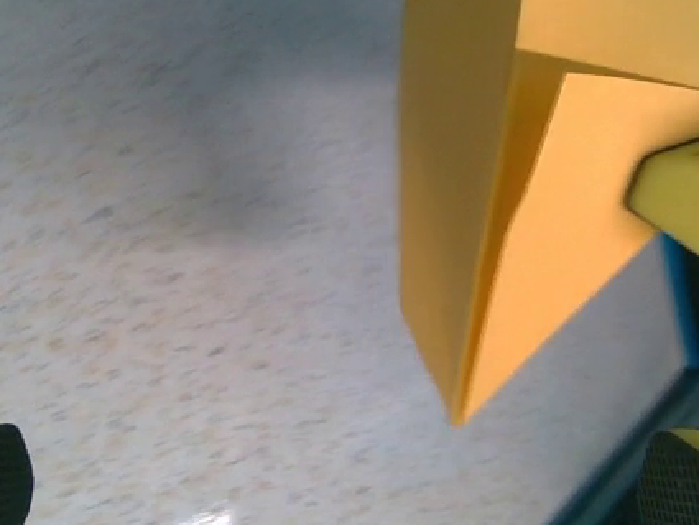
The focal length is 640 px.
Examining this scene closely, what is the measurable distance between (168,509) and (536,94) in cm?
20.1

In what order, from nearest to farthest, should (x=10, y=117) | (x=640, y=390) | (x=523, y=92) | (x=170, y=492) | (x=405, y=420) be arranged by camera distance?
(x=523, y=92) < (x=10, y=117) < (x=170, y=492) < (x=405, y=420) < (x=640, y=390)

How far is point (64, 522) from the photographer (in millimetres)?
220

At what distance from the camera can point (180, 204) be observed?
265mm

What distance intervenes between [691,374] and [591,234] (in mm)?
607

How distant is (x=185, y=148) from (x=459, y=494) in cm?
25.1

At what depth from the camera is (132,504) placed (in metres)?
0.238

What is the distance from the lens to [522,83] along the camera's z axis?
0.490 feet

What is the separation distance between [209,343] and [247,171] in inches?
3.13

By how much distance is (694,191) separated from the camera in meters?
0.166

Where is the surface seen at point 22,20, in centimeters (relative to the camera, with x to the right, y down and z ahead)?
(-12.0, -8.8, 22.3)

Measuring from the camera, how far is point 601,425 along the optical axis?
519 mm

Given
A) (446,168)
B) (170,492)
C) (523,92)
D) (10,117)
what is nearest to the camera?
(523,92)

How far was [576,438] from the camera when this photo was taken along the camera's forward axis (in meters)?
0.488

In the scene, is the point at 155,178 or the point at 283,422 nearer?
the point at 155,178

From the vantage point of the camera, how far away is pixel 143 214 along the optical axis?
0.252 metres

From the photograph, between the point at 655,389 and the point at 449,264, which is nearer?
the point at 449,264

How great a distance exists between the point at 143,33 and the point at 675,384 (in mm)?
603

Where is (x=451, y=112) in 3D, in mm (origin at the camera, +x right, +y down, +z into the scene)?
(27, -40, 169)

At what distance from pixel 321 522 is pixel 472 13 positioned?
0.775 feet

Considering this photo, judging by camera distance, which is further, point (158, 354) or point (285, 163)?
point (285, 163)

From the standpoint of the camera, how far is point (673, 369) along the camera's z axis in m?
0.650

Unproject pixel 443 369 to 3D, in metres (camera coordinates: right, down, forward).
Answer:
(0.026, 0.030, 0.184)
